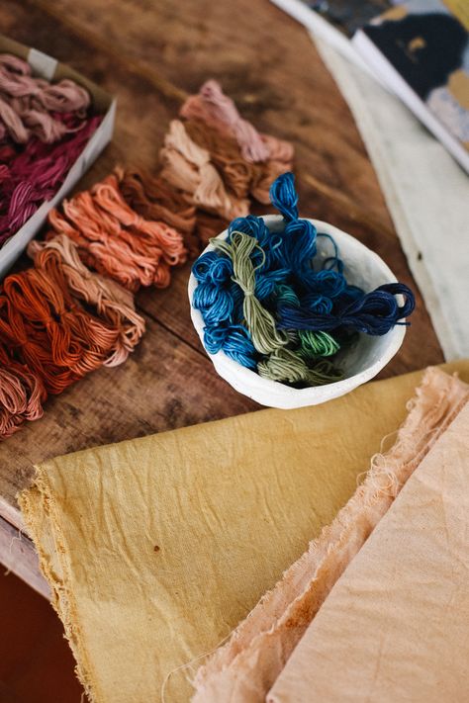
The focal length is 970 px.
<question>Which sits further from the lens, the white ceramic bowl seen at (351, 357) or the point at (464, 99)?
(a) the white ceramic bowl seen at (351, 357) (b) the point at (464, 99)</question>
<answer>b</answer>
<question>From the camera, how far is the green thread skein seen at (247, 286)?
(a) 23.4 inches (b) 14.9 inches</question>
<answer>a</answer>
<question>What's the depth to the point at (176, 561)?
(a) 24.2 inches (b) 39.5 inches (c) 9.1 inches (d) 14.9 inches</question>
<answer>a</answer>
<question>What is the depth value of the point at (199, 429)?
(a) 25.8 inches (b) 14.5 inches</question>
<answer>a</answer>
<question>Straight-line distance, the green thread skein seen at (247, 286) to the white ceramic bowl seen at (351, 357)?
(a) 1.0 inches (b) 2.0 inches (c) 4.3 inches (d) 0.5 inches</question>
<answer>c</answer>
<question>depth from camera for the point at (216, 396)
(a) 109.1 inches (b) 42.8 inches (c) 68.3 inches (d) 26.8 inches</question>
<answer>d</answer>
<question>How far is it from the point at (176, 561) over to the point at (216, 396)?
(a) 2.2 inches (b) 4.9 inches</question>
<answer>b</answer>
